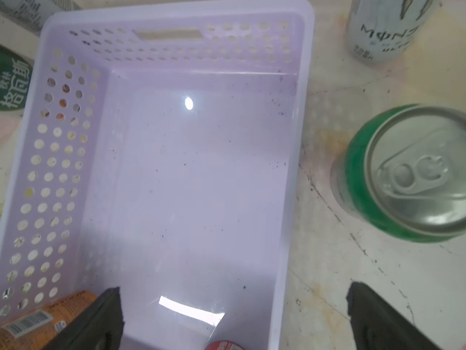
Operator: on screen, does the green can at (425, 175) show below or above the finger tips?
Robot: The green can at (425, 175) appears above the finger tips in the photo.
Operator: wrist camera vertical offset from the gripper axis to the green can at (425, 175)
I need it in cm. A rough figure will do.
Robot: Moving 3 cm up aligns it.
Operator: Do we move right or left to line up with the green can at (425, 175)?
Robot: I'd say right.
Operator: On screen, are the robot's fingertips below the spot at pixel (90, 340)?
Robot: No.
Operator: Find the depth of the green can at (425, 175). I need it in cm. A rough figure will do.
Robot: Somewhere near 11 cm.
